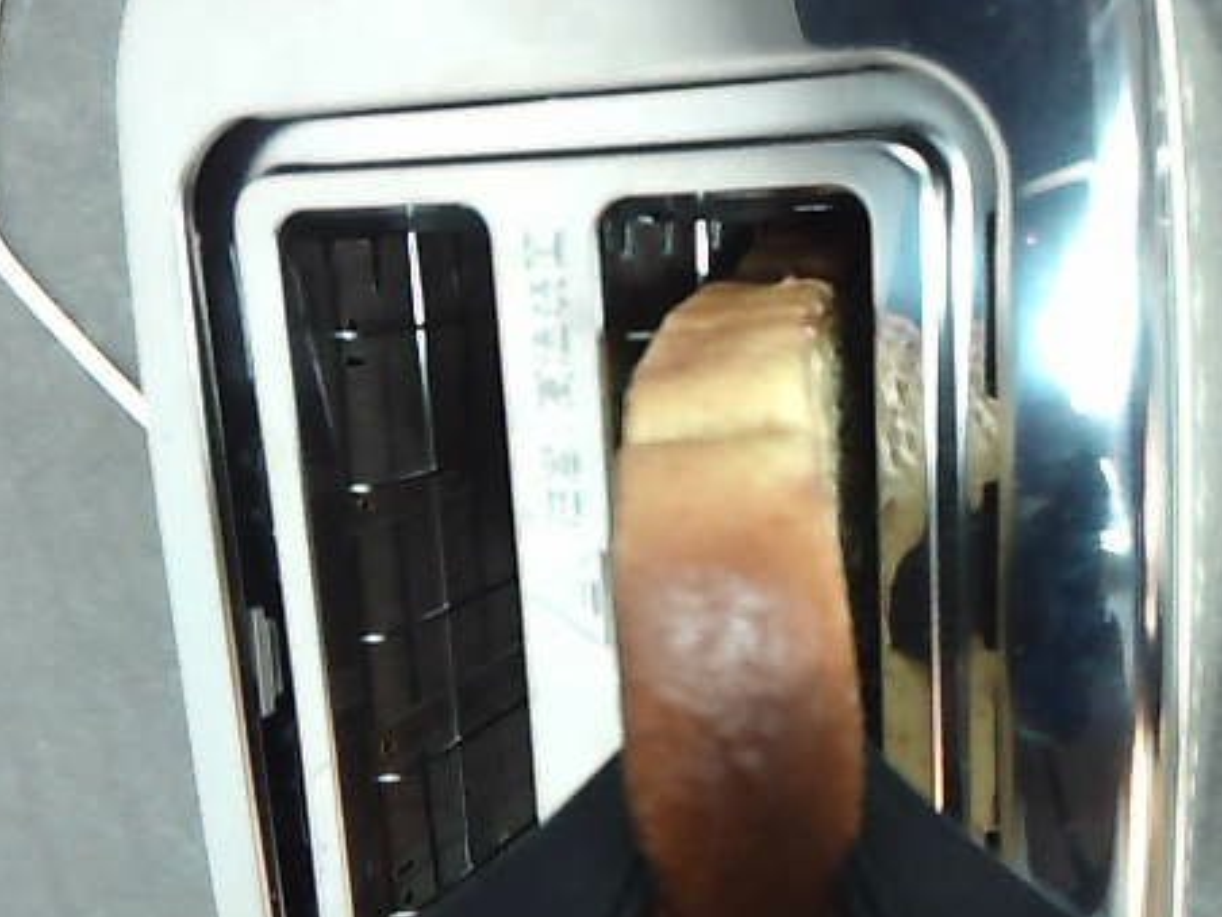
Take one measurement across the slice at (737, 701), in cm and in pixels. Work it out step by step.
Actual size ≈ 1.7 cm
Edge pixels: (622, 708), (860, 695)
Size in pixels = √((860 − 622)² + (708 − 695)²) = 238 px
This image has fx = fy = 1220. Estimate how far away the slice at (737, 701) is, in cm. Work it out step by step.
Depth = focal length × actual size ÷ size in pixels = 1220 × 1.7 ÷ 238 = 8.7 cm
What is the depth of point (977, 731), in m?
0.147
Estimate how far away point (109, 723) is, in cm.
48.8
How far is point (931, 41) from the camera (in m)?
0.133
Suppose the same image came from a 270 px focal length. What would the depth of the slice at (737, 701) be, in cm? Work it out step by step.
Depth = focal length × actual size ÷ size in pixels = 270 × 1.7 ÷ 238 = 1.9 cm
